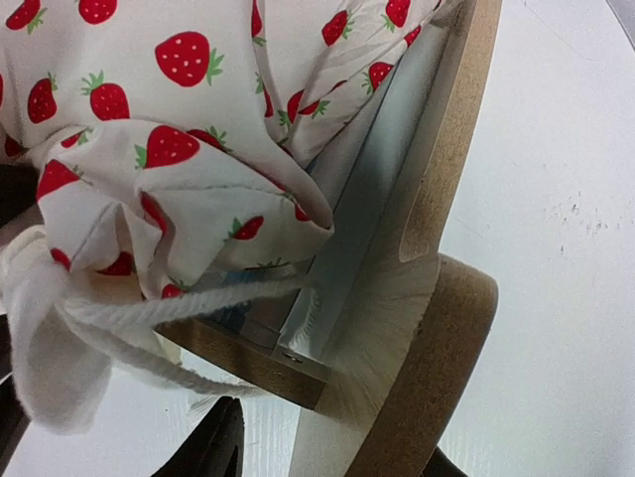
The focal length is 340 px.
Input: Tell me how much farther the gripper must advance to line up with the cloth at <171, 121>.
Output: 39 millimeters
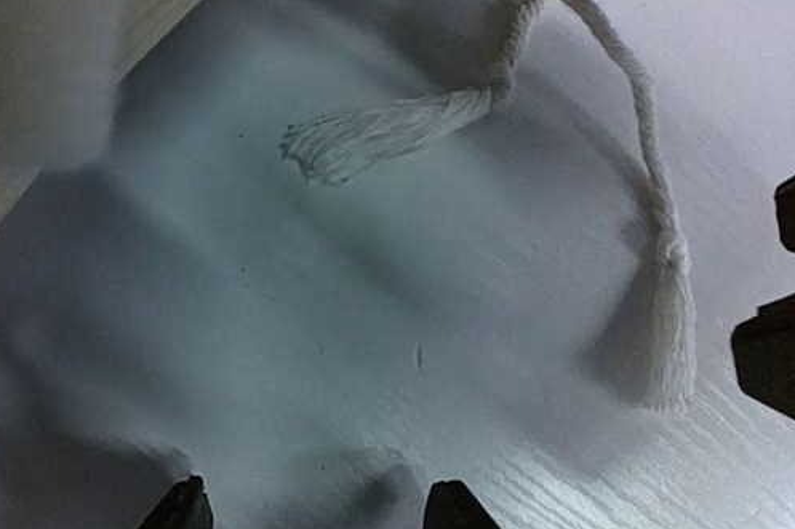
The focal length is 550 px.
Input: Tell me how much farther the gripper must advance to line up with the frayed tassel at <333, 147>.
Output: 58 millimeters
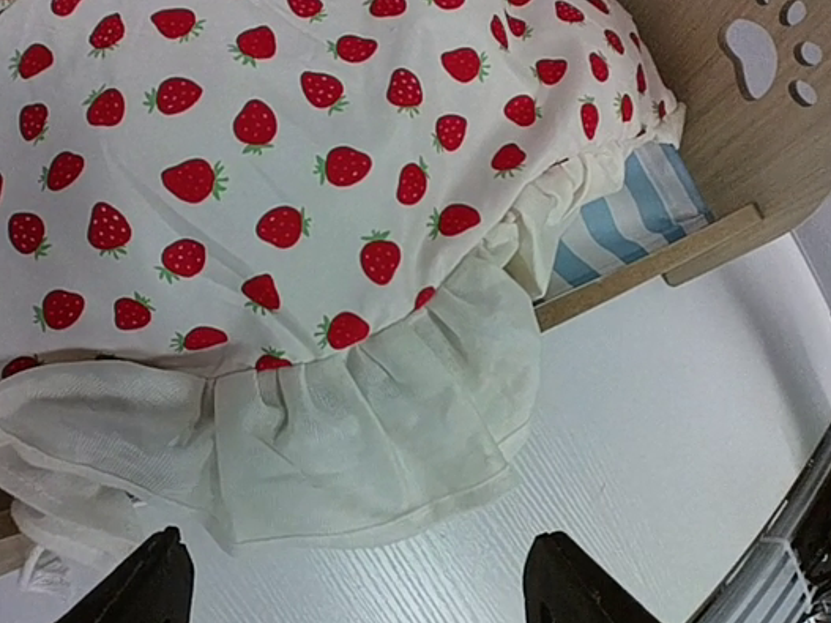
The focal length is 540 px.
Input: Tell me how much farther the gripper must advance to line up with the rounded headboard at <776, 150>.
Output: 205 millimeters
